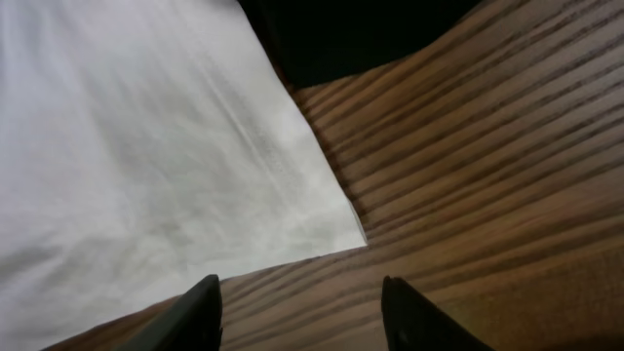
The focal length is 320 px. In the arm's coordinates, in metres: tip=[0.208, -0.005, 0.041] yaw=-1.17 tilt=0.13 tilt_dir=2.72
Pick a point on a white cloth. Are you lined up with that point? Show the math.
White cloth: at (170, 186)
Spot straight below the gripper: (321, 194)
Error right in the image ≈ -0.072 m
Error up in the image ≈ -0.002 m
Image right, in the arm's axes = (cos(yaw), sin(yaw)) = (cos(-1.17), sin(-1.17)) = (0.390, -0.921)
Image up, in the arm's axes = (-sin(yaw), cos(yaw)) = (0.921, 0.390)
Move = error right · image right + error up · image up = -0.072 · (0.390, -0.921) + (-0.002) · (0.921, 0.390) = (-0.030, 0.066) m
Goal = tip + move = (0.208, -0.005) + (-0.030, 0.066) = (0.178, 0.061) m
Distance to move = √((-0.030)² + 0.066²) = 0.072 m
Lined up (within 0.02 m)? 0.072 ≥ 0.02, so no
